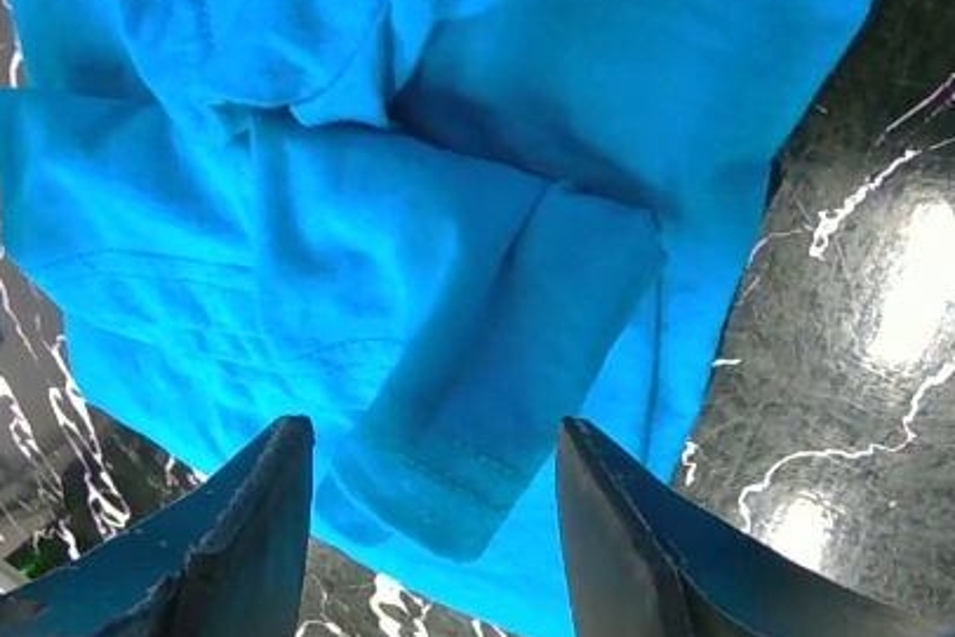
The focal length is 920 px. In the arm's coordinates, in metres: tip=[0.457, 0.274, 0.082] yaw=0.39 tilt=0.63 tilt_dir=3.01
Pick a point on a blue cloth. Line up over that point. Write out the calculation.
Blue cloth: at (382, 151)
Going straight down, the gripper lands at: (455, 408)
Gap right in the picture ≈ -0.032 m
Gap up in the picture ≈ 0.030 m
Picture right, in the arm's axes = (cos(yaw), sin(yaw)) = (cos(0.39), sin(0.39)) = (0.925, 0.380)
Picture up, in the arm's axes = (-sin(yaw), cos(yaw)) = (-0.380, 0.925)
Move = gap right × picture right + gap up × picture up = -0.032 × (0.925, 0.380) + 0.030 × (-0.380, 0.925) = (-0.041, 0.016) m
Goal = tip + move = (0.457, 0.274) + (-0.041, 0.016) = (0.416, 0.290) m
Distance to move = √((-0.041)² + 0.016²) = 0.044 m
Lined up to begin with (within 0.02 m)? 0.044 ≥ 0.02, so no
